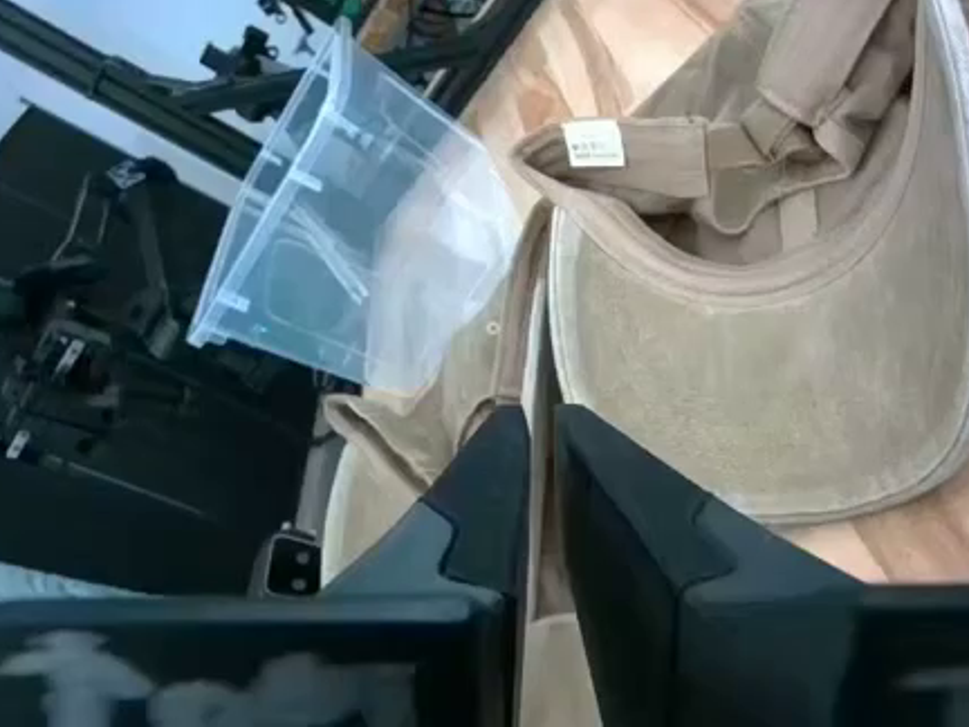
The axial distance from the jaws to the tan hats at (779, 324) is 14.0cm.
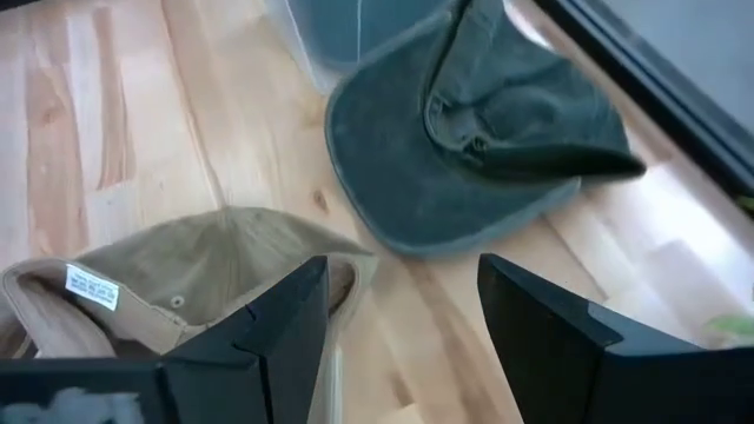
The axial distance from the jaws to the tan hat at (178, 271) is 13.3cm.
